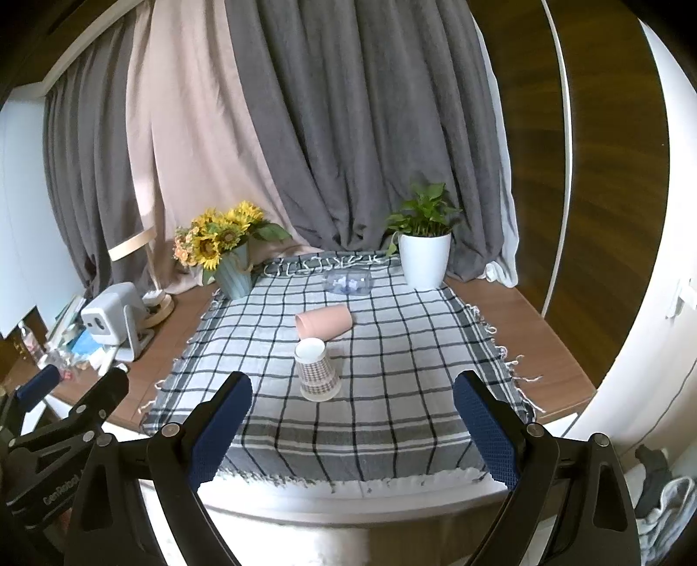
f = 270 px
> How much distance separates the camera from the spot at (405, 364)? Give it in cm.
about 47.3 cm
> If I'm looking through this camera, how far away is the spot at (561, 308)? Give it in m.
about 0.458 m
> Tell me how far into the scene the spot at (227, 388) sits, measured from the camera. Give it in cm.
about 9.2 cm
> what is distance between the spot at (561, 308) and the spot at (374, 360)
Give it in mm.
about 430 mm
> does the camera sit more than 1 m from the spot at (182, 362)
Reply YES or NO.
NO
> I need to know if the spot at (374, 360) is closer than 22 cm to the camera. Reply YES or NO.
NO
